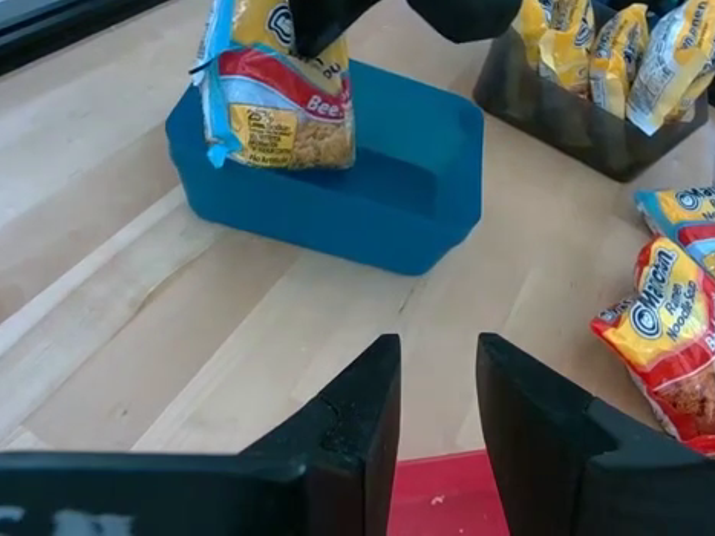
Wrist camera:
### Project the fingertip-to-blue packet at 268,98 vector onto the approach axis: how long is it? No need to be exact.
19 cm

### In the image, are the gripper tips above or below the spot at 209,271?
below

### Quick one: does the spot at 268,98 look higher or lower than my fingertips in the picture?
higher

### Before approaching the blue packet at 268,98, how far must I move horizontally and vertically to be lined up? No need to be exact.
8 cm to the left; 5 cm up

